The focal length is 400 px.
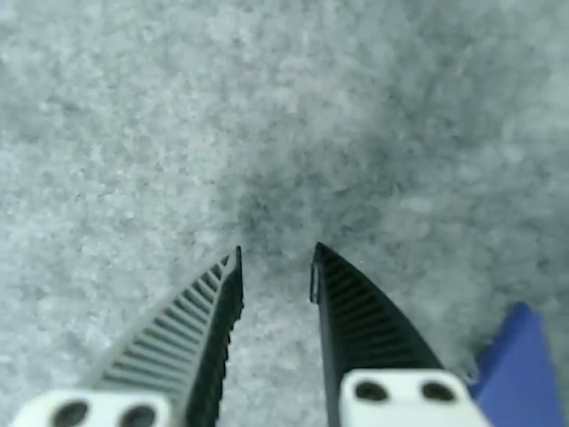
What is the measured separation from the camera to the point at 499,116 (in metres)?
0.11

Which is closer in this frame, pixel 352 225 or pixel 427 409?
pixel 427 409

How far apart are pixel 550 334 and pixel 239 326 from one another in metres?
0.10

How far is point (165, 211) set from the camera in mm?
122

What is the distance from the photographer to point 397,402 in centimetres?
7.0

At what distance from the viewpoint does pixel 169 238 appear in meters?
0.12

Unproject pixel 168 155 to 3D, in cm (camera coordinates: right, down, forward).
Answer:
(-3.4, -1.8, 11.8)

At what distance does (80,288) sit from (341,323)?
8.7 cm

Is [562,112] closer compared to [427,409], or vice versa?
[427,409]

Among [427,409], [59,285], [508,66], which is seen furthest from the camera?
[59,285]

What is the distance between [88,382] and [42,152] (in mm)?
75

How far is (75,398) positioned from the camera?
2.78 inches

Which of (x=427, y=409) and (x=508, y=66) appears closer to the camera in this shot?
(x=427, y=409)

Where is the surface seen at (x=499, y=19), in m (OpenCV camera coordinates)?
(0.055, -0.051, 0.102)

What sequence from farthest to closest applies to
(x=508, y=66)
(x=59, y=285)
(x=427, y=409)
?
(x=59, y=285) → (x=508, y=66) → (x=427, y=409)

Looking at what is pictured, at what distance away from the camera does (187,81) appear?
11.2 centimetres

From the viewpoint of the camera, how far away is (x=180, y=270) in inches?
4.99

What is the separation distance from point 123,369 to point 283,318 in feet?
0.19

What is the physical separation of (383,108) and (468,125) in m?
0.02

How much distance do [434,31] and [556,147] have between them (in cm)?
4.6

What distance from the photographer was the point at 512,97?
10.7 centimetres

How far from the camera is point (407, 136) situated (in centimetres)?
11.1

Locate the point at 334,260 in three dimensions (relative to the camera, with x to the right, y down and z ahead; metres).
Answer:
(0.015, 0.012, 0.115)
